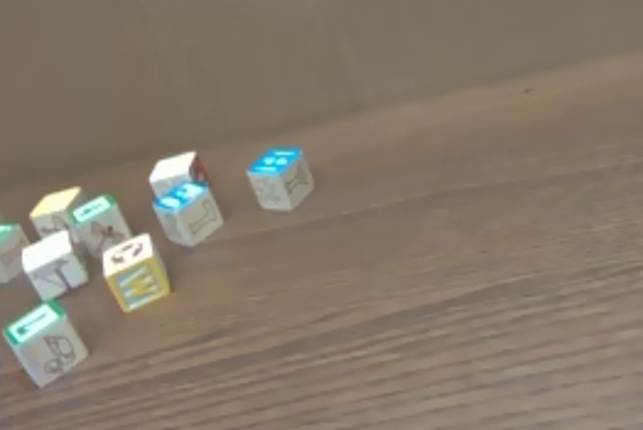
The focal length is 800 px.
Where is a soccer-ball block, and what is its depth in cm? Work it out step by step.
Position in the image: (45, 342)
Endpoints: (28, 315), (64, 371)
Apparent span = √((64 - 28)² + (371 - 315)²) = 67 px
Real span ≈ 3.7 cm
Depth = focal length · real span / apparent span = 800 · 3.7 / 67 = 44.2 cm
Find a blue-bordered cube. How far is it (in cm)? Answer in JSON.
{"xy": [187, 210], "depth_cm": 52.4}
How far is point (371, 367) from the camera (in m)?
0.380
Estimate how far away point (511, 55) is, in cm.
62.6
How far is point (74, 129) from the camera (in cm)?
70.6
